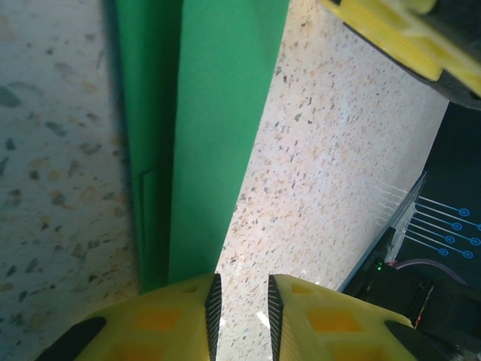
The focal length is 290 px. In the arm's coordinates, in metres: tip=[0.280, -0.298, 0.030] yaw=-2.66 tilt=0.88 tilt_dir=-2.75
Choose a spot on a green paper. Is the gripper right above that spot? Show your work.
Green paper: pixel (231, 37)
Going straight down, the gripper lands at: (212, 265)
Offset right in the picture ≈ 0.011 m
Offset up in the picture ≈ 0.071 m
Picture right, in the arm's axes = (cos(yaw), sin(yaw)) = (cos(-2.66), sin(-2.66)) = (-0.886, -0.463)
Picture up, in the arm's axes = (-sin(yaw), cos(yaw)) = (0.463, -0.886)
Move = offset right · picture right + offset up · picture up = 0.011 · (-0.886, -0.463) + 0.071 · (0.463, -0.886) = (0.023, -0.068) m
Target = tip + move = (0.280, -0.298) + (0.023, -0.068) = (0.303, -0.366) m
Distance to move = √(0.023² + (-0.068)²) = 0.072 m
Lined up (within 0.02 m)? 0.072 ≥ 0.02, so no
